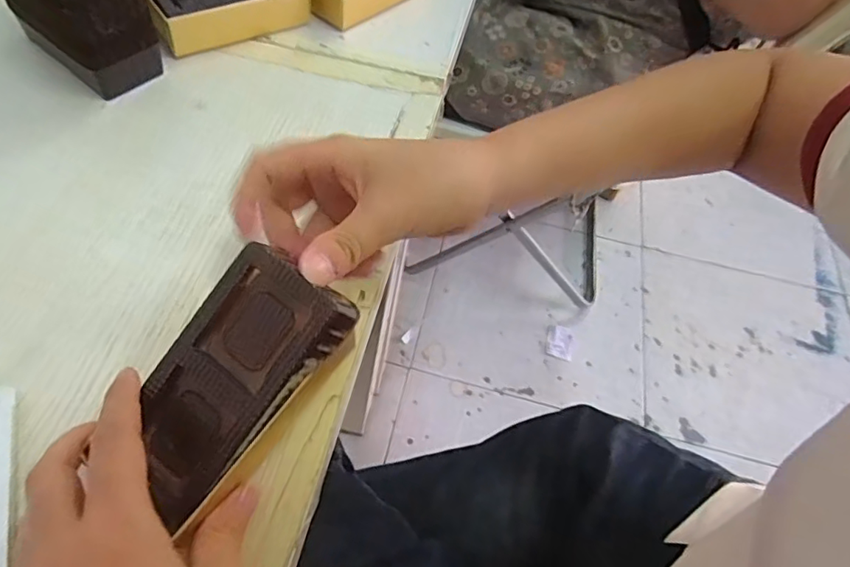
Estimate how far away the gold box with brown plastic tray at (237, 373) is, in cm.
22.9
